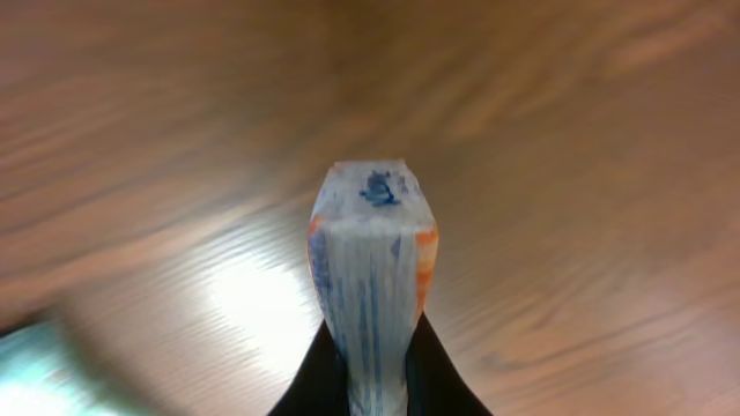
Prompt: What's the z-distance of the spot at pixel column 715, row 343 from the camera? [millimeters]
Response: The estimated depth of the spot at pixel column 715, row 343 from the camera is 365mm.

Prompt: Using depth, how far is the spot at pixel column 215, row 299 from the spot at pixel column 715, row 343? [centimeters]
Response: The real-world distance between the spot at pixel column 215, row 299 and the spot at pixel column 715, row 343 is approximately 46.2cm.

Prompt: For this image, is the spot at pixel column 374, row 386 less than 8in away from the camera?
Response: Yes.

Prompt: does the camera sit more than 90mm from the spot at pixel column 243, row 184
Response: Yes.

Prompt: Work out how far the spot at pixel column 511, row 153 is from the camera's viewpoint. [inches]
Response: The camera is separated from the spot at pixel column 511, row 153 by 9.8in.

